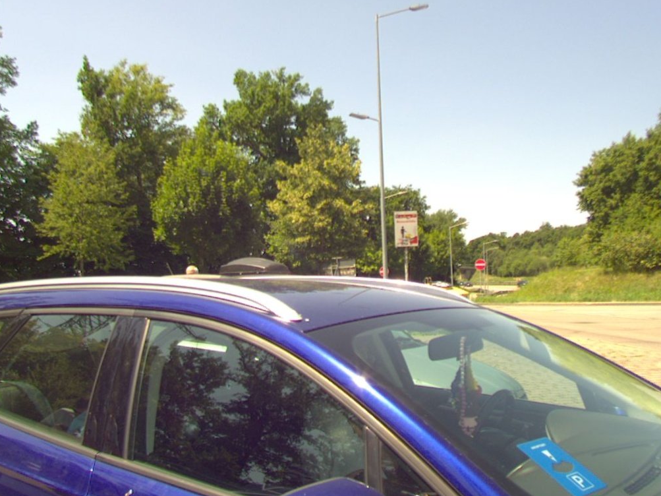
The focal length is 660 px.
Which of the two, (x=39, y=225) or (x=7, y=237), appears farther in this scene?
(x=7, y=237)

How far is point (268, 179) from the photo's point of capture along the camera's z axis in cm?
6832

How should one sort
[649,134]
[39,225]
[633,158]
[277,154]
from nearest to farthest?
[39,225] → [633,158] → [649,134] → [277,154]

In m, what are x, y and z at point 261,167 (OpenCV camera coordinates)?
(-7.38, -8.22, 68.93)

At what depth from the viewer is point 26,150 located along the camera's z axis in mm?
41513

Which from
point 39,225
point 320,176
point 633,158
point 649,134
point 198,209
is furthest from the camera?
point 649,134

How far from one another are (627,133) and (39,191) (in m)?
41.1

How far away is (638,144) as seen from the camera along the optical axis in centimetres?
5195

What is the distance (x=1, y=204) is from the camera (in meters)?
36.9

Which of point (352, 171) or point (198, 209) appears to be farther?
point (198, 209)

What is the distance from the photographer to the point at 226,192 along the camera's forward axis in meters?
34.9

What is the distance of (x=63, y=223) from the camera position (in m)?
32.5

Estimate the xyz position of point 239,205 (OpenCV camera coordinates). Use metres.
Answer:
(-4.97, -2.22, 35.35)

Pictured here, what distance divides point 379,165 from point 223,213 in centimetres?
1022

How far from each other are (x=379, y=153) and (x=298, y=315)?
25416mm

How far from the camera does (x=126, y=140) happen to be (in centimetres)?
4724

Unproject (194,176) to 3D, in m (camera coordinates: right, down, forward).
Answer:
(-7.28, -3.68, 34.60)

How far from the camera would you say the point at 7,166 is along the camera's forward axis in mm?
39580

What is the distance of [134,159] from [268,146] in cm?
2853

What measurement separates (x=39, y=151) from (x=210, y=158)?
13703mm

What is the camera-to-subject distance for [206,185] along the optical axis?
113 feet

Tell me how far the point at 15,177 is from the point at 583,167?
39.9 metres

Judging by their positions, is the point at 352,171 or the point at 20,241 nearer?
the point at 352,171
